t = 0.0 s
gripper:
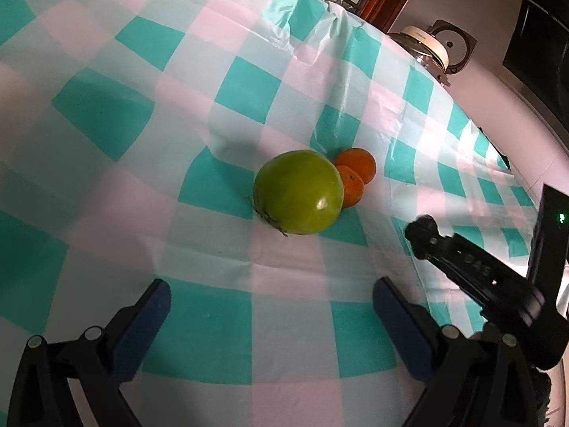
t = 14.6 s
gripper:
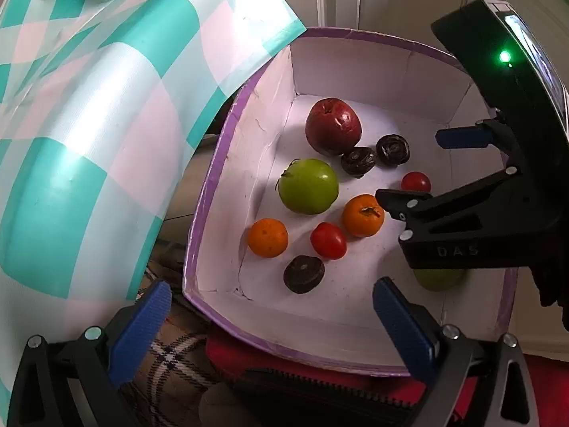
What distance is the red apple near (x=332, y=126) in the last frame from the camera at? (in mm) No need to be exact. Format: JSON {"value_mm": 244}
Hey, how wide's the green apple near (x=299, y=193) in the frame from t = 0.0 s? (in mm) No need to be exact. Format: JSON {"value_mm": 61}
